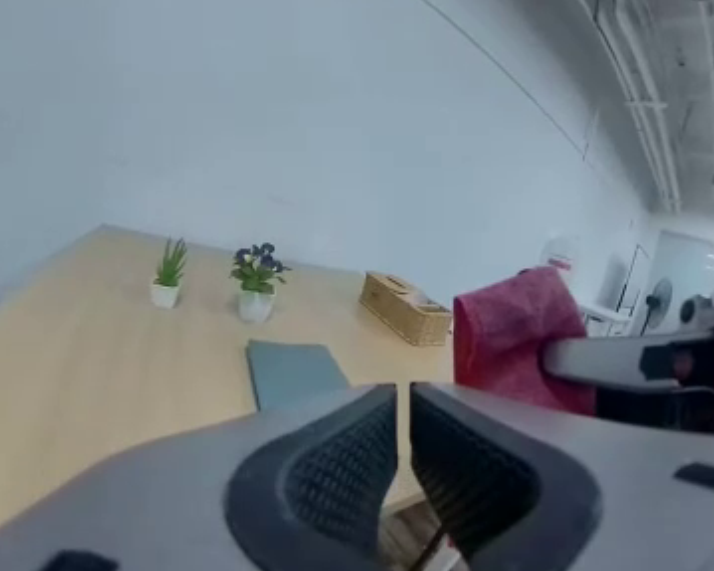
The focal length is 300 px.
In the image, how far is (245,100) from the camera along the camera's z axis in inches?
37.85

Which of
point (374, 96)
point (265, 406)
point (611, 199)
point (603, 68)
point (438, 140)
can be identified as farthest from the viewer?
point (611, 199)

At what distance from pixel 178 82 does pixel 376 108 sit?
2.682ft

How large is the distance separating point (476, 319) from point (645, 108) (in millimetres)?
3251

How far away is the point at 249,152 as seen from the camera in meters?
1.04

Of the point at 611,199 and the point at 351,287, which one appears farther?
the point at 611,199

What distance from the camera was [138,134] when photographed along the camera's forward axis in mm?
855

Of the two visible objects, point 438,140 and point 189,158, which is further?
point 438,140

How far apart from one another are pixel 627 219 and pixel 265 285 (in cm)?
443.5

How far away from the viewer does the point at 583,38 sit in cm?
162.8

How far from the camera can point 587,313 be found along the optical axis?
8.258 feet

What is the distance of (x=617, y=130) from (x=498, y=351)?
12.783 feet

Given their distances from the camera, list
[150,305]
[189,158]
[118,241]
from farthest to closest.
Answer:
[189,158]
[118,241]
[150,305]

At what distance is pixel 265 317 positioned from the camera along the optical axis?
0.64 meters

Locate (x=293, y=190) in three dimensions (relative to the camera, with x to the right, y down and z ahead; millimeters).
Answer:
(-263, -378, 1160)

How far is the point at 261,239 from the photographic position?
1.17 meters

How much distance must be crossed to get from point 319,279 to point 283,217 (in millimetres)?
310

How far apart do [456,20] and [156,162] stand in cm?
161.6

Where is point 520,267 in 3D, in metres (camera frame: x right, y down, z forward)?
(1.202, -0.104, 2.021)

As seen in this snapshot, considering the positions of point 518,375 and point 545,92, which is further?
point 545,92

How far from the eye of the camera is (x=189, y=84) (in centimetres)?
86.1

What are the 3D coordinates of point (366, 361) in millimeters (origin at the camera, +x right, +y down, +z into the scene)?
(19, 155, 616)

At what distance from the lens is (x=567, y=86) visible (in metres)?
1.73
